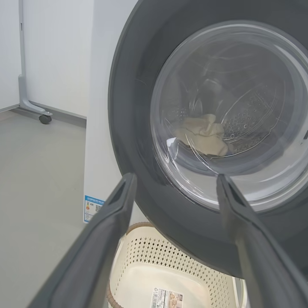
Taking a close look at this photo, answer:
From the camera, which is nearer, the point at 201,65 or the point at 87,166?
the point at 201,65

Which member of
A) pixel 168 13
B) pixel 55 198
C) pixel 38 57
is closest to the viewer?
pixel 168 13

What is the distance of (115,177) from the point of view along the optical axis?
563mm

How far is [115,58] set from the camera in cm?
40.3

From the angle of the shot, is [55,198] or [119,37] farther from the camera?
[55,198]

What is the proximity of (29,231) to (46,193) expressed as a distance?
17.1 cm

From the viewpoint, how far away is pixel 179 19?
1.163 feet

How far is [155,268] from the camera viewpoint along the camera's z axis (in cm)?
61.4

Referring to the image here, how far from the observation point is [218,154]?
0.52 m

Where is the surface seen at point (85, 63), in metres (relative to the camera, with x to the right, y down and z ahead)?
(-0.329, -0.437, 1.030)

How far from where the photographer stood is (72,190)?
0.85 meters

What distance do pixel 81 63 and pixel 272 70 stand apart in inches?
36.02

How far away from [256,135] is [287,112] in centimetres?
8.3

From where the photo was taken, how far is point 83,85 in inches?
43.06

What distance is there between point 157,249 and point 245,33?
0.57 metres

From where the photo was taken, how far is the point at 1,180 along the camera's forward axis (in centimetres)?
83.5

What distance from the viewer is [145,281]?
1.910ft

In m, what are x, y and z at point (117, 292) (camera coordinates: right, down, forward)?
(-0.091, 0.347, 0.537)

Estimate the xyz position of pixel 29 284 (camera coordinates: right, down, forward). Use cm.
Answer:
(-30.7, 32.2, 54.2)

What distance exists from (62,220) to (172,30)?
655mm

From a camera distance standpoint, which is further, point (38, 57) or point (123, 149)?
point (38, 57)

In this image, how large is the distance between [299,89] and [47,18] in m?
1.10

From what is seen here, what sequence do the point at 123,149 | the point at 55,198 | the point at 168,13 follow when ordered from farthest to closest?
the point at 55,198
the point at 123,149
the point at 168,13
